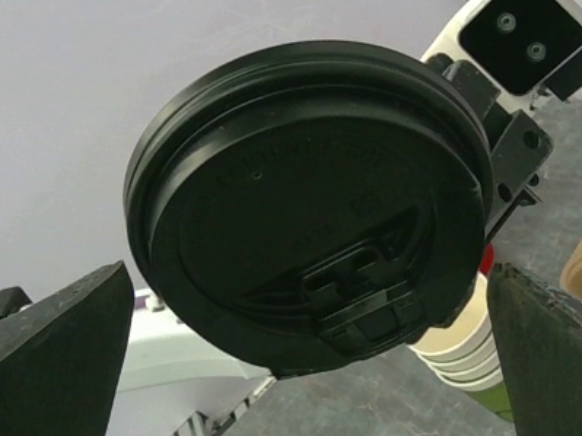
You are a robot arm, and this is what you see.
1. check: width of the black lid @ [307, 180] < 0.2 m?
Yes
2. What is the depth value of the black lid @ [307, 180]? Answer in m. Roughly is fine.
About 0.13 m
